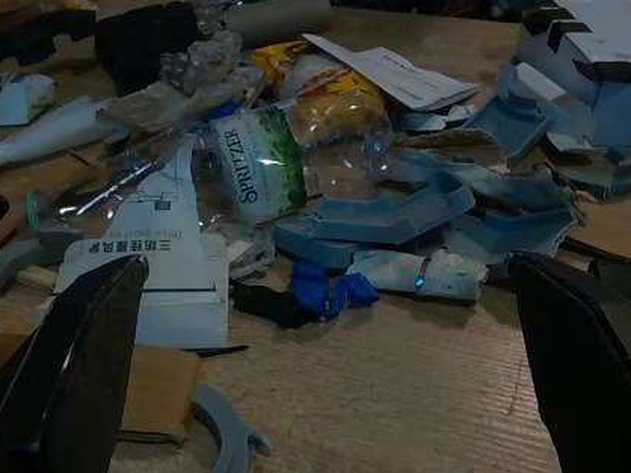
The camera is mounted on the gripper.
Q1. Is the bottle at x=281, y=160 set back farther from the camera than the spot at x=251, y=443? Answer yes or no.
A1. yes

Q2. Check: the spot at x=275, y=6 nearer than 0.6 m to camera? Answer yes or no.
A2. yes

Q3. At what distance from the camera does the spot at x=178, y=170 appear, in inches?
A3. approximately 10.8 in

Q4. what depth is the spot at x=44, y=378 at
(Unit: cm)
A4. approximately 7.1 cm

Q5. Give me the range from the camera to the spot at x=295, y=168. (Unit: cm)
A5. approximately 31.7 cm

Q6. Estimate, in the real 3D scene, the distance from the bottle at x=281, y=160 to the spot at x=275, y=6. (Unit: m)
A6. approximately 0.239 m

